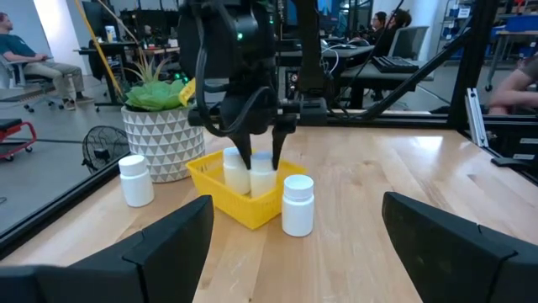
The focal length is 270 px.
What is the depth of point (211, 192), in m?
0.397
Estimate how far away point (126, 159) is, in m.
0.395
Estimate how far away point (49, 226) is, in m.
0.370
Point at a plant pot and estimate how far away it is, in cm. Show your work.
Pixel: (165, 140)
Edges: (129, 147), (202, 134)
Size in pixels = √((202 - 129)² + (147 - 134)²) = 74 px
Actual size ≈ 12.1 cm
Depth = focal length × actual size / size in pixels = 270 × 12.1 / 74 = 44.1 cm
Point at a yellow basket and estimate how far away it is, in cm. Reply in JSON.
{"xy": [253, 211], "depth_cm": 34.1}
